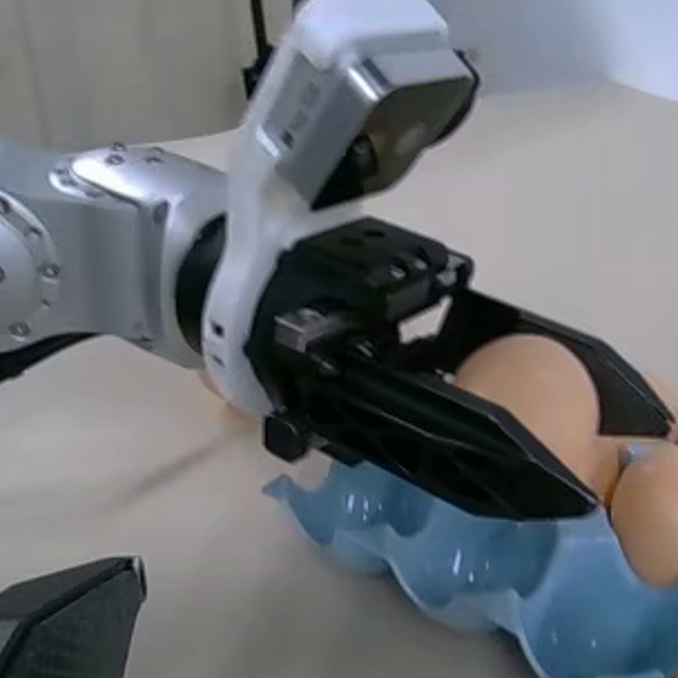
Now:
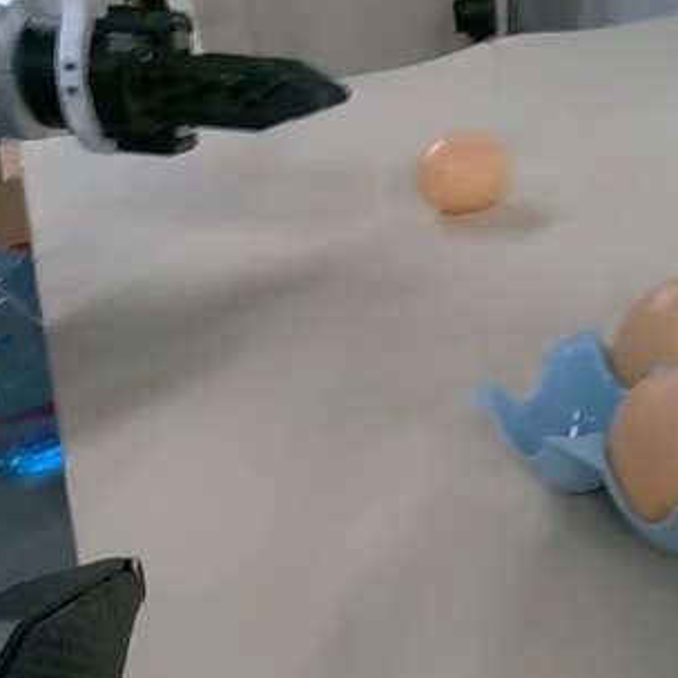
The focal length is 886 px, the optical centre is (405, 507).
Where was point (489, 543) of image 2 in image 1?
[286, 629]
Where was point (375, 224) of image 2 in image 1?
hidden
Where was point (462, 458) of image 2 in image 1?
[259, 545]
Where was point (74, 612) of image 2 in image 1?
on the gripper
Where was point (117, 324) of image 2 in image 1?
out of view
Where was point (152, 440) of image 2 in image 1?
out of view
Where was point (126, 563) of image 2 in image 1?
on the gripper
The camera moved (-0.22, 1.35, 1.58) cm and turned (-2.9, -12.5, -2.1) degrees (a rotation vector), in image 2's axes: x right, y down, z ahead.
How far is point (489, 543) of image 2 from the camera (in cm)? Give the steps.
Same point in image 1: (286, 629)
Lens distortion: small
Without the rotation = (286, 629) rotated by (2.9, 12.5, 2.1) degrees = (477, 582)
Shift in y = 582 - 543 = 39 px
Pixels from centre = 582 - 507 = 75 px
Depth = (focal length * move down - pixels from centre * move ahead) / shift = (886 * 1.35 - 75 * 1.58) / 39 = (1196.1 - 118.5) / 39 = 1077.6 / 39 = 27.6 cm
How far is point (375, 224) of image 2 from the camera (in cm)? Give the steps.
Same point in image 1: hidden, so can't triangulate
Estimated depth ~ 47.3 cm
